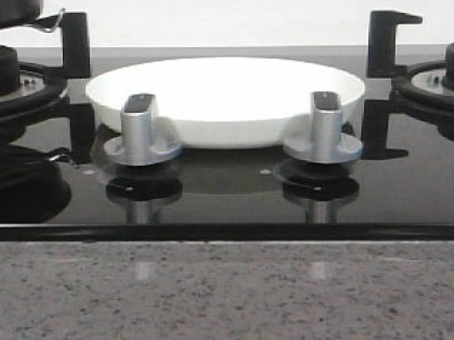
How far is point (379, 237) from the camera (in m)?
0.310
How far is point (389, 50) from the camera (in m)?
0.530
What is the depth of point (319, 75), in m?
0.515
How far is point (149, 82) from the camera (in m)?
0.531
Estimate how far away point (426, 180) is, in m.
0.835
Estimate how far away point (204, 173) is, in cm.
40.1
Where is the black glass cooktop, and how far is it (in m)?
(190, 145), 0.397 m
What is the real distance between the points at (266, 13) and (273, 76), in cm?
26.2
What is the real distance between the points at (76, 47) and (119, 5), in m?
0.265
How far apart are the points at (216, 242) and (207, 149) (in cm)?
10.1
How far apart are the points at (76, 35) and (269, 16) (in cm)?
30.8
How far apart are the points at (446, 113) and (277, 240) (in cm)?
22.1
